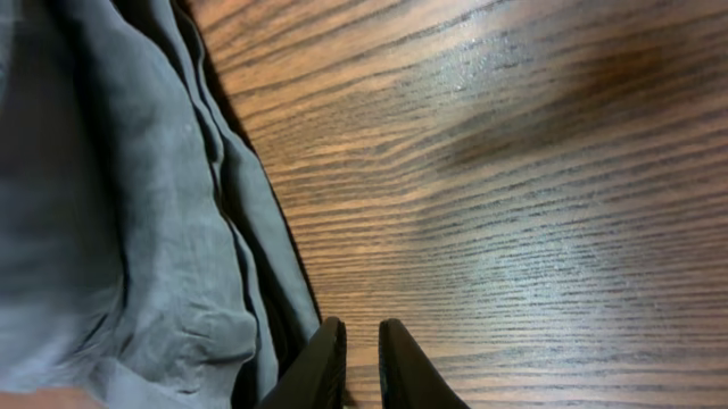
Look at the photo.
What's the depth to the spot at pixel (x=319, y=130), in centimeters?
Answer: Around 13.5 centimeters
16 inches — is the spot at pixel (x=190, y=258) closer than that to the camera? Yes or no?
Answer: Yes
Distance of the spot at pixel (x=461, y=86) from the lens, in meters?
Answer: Around 0.109 meters
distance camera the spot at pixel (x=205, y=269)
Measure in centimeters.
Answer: Around 18.8 centimeters
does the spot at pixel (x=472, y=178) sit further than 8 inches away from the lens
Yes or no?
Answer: No
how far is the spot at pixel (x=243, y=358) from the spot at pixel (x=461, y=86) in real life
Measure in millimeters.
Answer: Around 175 millimeters
